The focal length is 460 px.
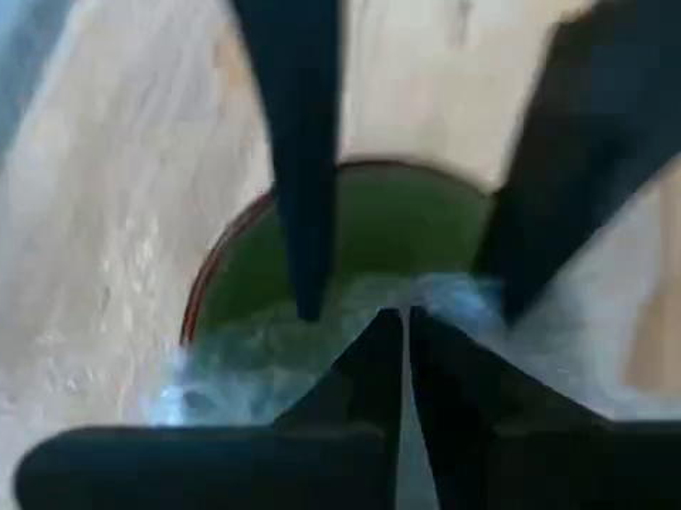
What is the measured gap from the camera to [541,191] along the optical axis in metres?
0.084

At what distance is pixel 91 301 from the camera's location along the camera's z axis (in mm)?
183

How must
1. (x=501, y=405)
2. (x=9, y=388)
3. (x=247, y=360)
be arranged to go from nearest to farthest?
1. (x=501, y=405)
2. (x=247, y=360)
3. (x=9, y=388)

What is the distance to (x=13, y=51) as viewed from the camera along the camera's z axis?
19.9cm

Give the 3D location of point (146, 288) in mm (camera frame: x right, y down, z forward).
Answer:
(-76, 13, 186)

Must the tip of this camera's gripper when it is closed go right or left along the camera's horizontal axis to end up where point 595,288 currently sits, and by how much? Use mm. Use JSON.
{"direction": "right", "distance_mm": 103}

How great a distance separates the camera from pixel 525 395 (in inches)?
2.51

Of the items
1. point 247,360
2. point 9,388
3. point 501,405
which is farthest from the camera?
point 9,388

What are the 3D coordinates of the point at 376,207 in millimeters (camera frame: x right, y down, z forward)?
(8, -11, 104)

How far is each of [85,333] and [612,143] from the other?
184 millimetres

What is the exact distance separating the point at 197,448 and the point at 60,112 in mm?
207

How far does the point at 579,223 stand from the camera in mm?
75

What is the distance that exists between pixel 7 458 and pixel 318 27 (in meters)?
0.185

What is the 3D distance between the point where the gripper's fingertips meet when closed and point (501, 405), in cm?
4.8

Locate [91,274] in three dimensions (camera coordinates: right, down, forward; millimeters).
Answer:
(-97, 8, 185)

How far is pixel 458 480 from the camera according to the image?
0.220ft

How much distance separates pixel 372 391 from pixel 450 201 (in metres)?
0.051

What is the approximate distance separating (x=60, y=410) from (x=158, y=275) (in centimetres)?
5.9

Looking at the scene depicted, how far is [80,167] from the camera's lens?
19.3 cm

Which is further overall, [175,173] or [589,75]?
[175,173]

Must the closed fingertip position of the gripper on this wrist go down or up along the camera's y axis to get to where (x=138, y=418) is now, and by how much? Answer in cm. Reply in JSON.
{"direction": "down", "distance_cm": 4.2}

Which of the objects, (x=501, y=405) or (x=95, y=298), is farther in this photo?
(x=95, y=298)

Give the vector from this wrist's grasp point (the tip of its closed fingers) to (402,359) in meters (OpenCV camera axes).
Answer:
(-0.005, 0.000, -0.026)

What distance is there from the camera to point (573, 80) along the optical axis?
0.085 meters

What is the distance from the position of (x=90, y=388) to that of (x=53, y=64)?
0.447ft

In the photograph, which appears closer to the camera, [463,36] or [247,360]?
[247,360]

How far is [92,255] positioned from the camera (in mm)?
186
